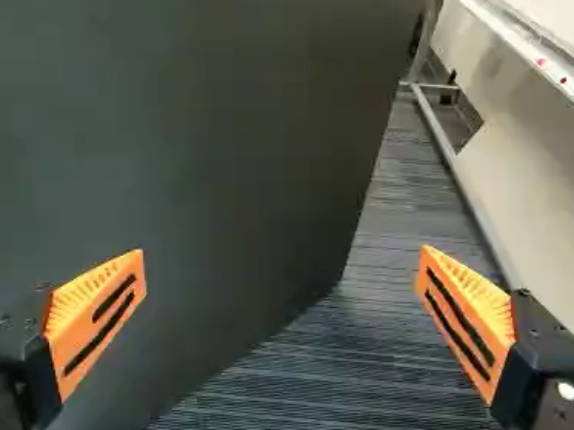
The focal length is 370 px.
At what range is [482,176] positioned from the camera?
5.030 feet

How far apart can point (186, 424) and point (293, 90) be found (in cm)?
83.7

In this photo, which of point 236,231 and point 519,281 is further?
point 519,281

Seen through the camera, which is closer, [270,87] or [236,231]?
[270,87]

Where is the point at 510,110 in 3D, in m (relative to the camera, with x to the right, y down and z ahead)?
(0.875, -0.417, 1.438)

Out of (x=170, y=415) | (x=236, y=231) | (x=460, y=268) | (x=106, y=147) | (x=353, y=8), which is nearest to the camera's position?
(x=460, y=268)

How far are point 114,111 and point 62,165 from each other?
0.085 meters

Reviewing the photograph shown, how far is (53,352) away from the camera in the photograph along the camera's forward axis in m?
0.121

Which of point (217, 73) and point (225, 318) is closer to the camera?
point (217, 73)

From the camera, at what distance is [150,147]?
46.1 cm

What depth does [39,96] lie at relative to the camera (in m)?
0.341

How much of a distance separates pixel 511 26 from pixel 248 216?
1.114m

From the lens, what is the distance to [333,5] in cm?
50.4

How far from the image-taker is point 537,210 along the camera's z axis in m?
1.225

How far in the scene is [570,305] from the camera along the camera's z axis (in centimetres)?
107.8

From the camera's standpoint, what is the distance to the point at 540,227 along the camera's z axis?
1.207 meters

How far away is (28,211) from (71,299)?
35.2 cm

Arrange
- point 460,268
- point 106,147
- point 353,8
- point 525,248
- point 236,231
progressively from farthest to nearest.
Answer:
point 525,248, point 236,231, point 353,8, point 106,147, point 460,268

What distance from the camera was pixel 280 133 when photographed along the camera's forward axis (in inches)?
23.80

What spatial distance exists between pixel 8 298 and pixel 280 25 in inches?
19.73

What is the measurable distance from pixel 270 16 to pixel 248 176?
10.29 inches

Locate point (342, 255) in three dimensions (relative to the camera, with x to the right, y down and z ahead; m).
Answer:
(0.160, 0.111, 1.107)

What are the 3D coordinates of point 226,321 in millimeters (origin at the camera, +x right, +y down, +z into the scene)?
(-142, 242, 884)
